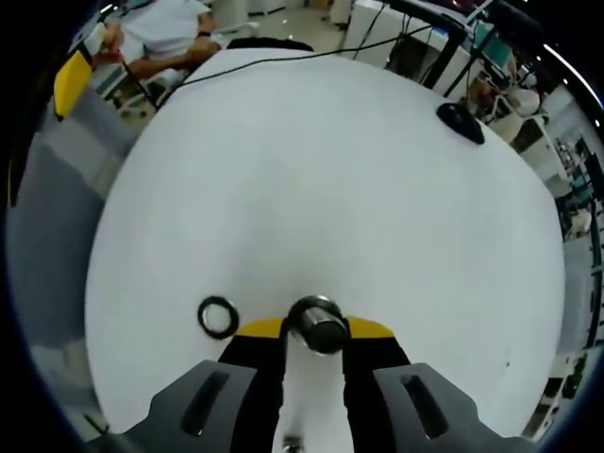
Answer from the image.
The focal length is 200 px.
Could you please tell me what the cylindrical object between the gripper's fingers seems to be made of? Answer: Shiny metal, it seems.
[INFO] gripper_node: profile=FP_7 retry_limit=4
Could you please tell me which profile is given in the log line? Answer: FP_7
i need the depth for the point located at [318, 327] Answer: 0.078 metres
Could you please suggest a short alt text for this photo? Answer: A gripper holds a cylindrical part above a white table with a dark ring lying nearby.
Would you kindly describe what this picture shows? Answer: A wide-angle view looks down past two yellow-tipped gripper fingers at a white tabletop with a few small objects, a black computer mouse and a cable, with people and equipment in the room beyond.
